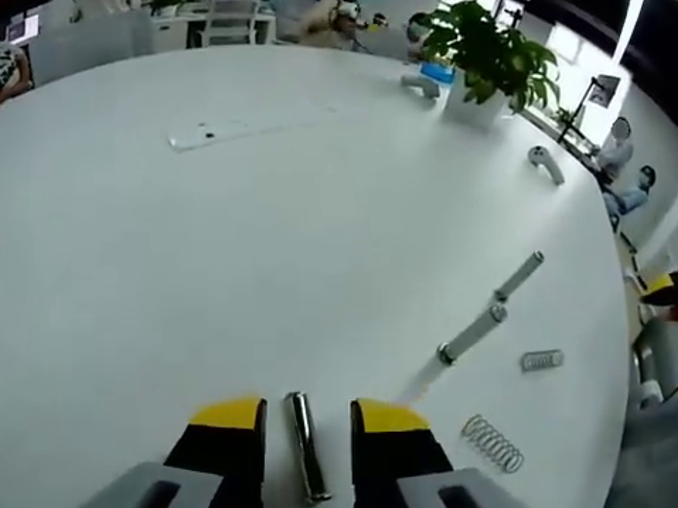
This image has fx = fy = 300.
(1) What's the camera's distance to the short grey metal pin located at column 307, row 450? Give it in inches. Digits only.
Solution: 4.8
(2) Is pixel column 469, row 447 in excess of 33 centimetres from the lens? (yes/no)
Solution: no
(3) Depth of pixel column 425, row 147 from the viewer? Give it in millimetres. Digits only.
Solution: 439
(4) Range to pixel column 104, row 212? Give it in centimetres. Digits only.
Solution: 19.1
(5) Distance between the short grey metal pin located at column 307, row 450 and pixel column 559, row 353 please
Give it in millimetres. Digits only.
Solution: 249
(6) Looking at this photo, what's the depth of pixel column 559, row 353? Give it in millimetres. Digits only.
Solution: 219
